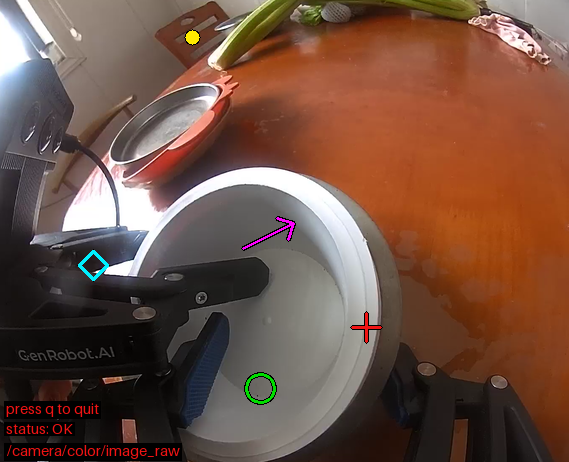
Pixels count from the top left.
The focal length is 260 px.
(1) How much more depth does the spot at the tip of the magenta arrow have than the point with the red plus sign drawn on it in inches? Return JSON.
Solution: {"estimate_in": 1.6}
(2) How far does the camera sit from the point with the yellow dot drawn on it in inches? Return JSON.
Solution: {"estimate_in": 35.0}
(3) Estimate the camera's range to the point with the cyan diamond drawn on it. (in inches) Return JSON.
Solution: {"estimate_in": 4.8}
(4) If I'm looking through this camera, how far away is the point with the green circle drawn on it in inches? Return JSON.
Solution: {"estimate_in": 4.1}
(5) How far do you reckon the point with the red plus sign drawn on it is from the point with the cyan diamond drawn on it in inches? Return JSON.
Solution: {"estimate_in": 5.7}
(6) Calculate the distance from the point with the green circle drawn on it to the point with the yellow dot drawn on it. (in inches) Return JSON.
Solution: {"estimate_in": 51.6}
